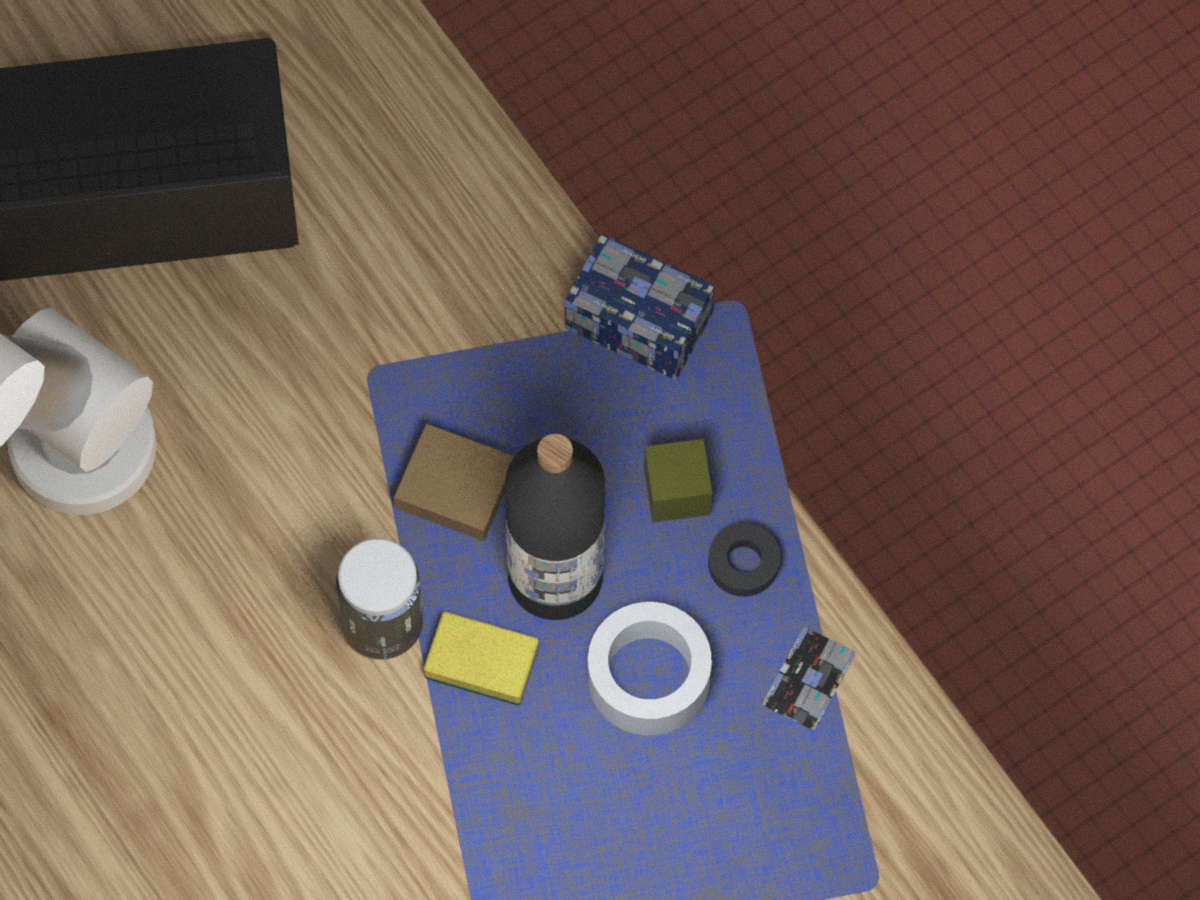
Prompt: depth from camera for the sponge at (481,658)
Measure in feet. Roughly is fine. Reply in plain English.
Response: 14 ft.

Prompt: What's the z-distance of the jar at (379,599) from the camera in feet? Roughly is fine. Reply in plain English.
Response: It's 13 ft away.

Prompt: How far away from the viewer does the box at (453,482) sit in feet? Roughly is fine. Reply in plain English.
Response: Maybe 14 ft.

Prompt: Depth of the spot at (61,217) from the viewer in feet? Roughly is fine. Reply in plain English.
Response: Somewhere near 14 ft.

Prompt: What's the depth to the spot at (685,499) in feet? Roughly is fine. Reply in plain English.
Response: I'd estimate 14 ft.

Prompt: the depth at the spot at (155,87) in feet? Roughly is fine. Reply in plain English.
Response: Roughly 14 ft from the viewpoint.

Prompt: The spot at (552,589) vs the spot at (798,353), which is nearer the lens? Reply in plain English.
Response: The spot at (552,589) is in front.

Prompt: What's the camera depth reading for the spot at (37,697) in feet? Roughly is fine. Reply in plain English.
Response: Roughly 14 ft from the viewpoint.

